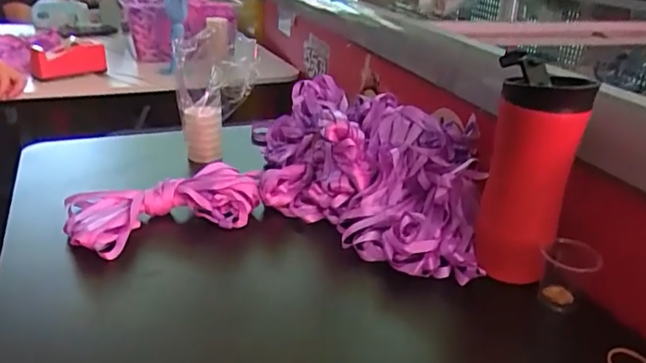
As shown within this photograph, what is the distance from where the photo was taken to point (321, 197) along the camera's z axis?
616 millimetres

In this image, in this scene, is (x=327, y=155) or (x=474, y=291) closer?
(x=474, y=291)

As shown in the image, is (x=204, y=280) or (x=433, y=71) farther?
(x=433, y=71)

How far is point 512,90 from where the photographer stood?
468 mm

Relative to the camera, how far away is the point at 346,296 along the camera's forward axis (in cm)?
54.7

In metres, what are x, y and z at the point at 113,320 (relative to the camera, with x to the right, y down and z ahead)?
(-0.217, 0.143, 0.557)

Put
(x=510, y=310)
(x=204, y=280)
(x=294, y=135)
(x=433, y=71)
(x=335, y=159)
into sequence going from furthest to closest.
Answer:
(x=433, y=71), (x=294, y=135), (x=335, y=159), (x=204, y=280), (x=510, y=310)

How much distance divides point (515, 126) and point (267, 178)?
0.281 meters

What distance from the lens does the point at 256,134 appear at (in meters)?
0.842

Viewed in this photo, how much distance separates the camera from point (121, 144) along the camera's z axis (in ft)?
2.723

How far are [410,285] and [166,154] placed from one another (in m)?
0.471

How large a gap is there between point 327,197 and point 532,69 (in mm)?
253

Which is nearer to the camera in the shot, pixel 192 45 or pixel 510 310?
pixel 510 310

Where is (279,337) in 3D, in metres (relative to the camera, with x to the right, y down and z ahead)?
(-0.045, 0.160, 0.555)

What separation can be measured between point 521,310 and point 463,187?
0.162 metres

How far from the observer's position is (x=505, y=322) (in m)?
0.499

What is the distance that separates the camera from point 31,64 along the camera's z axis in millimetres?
1282

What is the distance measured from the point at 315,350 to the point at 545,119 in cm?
31.1

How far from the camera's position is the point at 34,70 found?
1285mm

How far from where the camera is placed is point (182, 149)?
0.832 metres

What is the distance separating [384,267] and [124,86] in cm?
94.3

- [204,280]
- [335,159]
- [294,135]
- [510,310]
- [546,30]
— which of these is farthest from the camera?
[546,30]

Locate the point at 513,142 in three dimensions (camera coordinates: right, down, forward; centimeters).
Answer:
(16.9, -3.5, 47.7)
